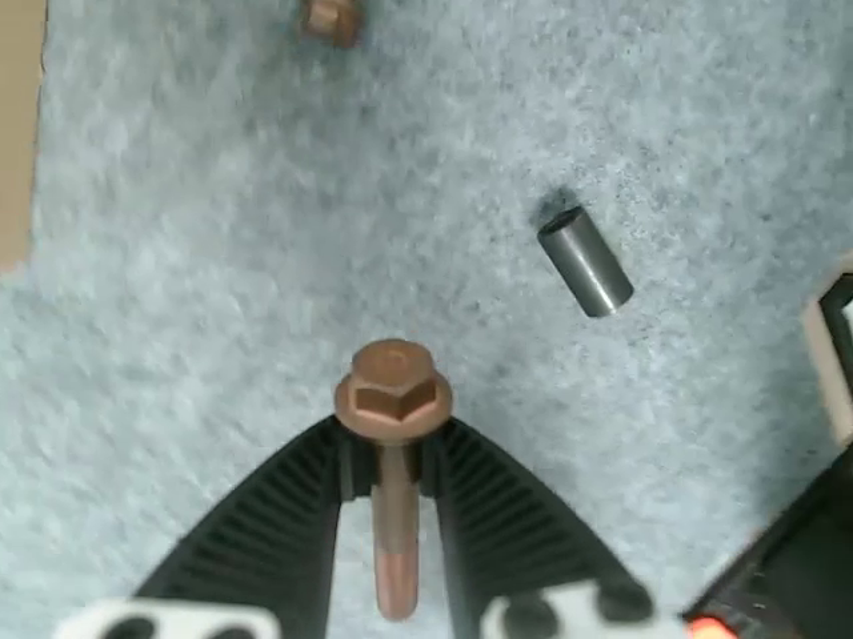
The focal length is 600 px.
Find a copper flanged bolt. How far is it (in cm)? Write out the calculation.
Location: (333, 25)
Edges: (305, 23), (360, 23)
Span in the image = 360 − 305 = 55 px
Real span ≈ 1.6 cm
Depth = focal length × real span / span in the image = 600 × 1.6 / 55 = 17.5 cm
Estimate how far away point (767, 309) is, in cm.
21.3
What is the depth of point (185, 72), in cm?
19.5
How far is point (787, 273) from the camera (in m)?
0.21
